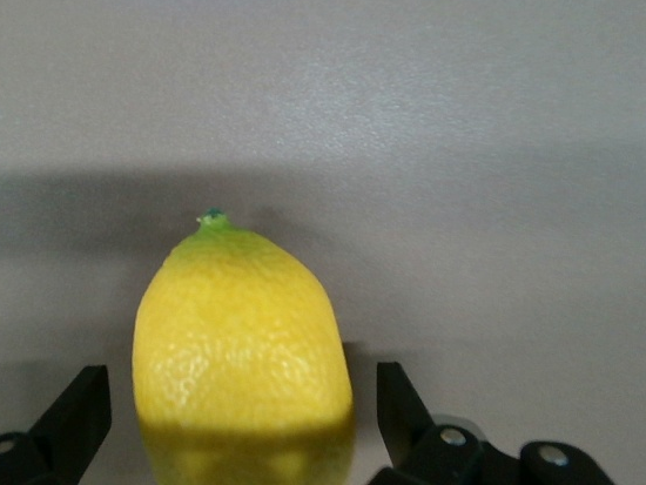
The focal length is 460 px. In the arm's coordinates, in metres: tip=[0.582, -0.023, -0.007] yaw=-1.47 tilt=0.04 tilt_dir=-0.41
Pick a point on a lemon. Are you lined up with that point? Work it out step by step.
Lemon: at (243, 390)
Where the gripper would land: (244, 370)
Gap right in the image: about 0.002 m
Gap up in the image: about 0.021 m (measured parallel to the ground, though from here the point appears below the landing spot)
Image right, in the arm's axes = (cos(yaw), sin(yaw)) = (cos(-1.47), sin(-1.47)) = (0.101, -0.995)
Image up, in the arm's axes = (-sin(yaw), cos(yaw)) = (0.995, 0.101)
Move = gap right * image right + gap up * image up = 0.002 * (0.101, -0.995) + 0.021 * (0.995, 0.101) = (0.021, 0.000) m
Goal = tip + move = (0.582, -0.023) + (0.021, 0.000) = (0.603, -0.023) m
Length of the move = sqrt(0.021^2 + 0.000^2) = 0.021 m
Lined up (within 0.02 m)? 0.021 >= 0.02, so no
